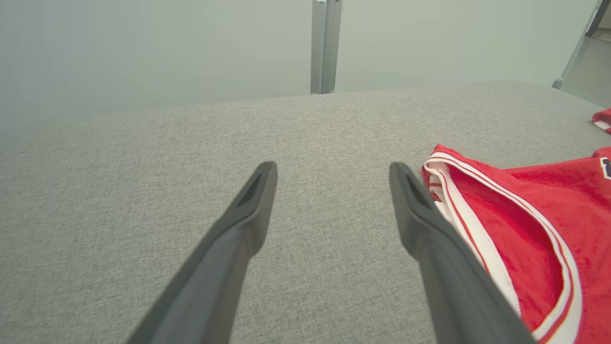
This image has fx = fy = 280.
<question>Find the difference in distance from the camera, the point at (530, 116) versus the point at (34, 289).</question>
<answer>Subtracting the depth of the point at (34, 289) from that of the point at (530, 116) gives 208 millimetres.</answer>
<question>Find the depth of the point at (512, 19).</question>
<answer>Seen from the camera, the point at (512, 19) lies at a depth of 789 millimetres.</answer>
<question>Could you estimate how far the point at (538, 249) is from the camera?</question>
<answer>The scene depth at the point at (538, 249) is 197 millimetres.</answer>
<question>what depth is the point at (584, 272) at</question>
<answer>Along the camera's viewing axis, the point at (584, 272) is 181 millimetres out.</answer>
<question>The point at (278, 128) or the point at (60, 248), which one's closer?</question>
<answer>Looking at the point at (60, 248) and the point at (278, 128), the camera sits closer to the point at (60, 248).</answer>
